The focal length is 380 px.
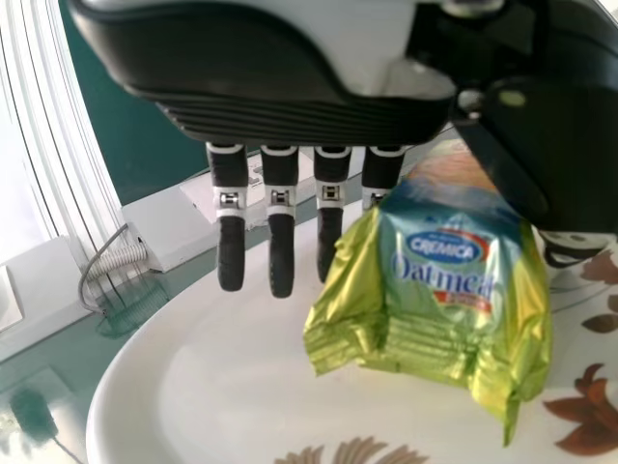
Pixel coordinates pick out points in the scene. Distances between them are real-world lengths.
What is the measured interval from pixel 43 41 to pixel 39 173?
0.178 m

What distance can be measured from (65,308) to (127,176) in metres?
0.187

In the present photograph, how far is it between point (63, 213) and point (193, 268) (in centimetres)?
19.0

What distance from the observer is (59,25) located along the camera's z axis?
0.387 m

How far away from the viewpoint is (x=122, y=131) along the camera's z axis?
43.5 cm

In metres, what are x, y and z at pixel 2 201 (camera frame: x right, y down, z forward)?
(-0.378, -0.026, 0.356)

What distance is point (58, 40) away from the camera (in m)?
0.387

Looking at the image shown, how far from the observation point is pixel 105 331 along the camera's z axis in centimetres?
29.7

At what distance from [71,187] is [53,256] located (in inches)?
3.68

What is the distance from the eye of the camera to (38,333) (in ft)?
0.993

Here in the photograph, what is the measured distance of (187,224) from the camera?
0.414m

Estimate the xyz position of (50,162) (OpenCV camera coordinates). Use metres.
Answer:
(-0.326, -0.074, 0.388)

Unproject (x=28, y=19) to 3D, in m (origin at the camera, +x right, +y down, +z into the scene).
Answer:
(-0.384, -0.271, 0.367)

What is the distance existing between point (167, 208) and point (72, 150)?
0.477 feet

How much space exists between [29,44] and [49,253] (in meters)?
0.276

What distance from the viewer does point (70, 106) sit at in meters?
0.399

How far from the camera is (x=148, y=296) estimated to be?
338mm

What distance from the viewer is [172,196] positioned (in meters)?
0.442
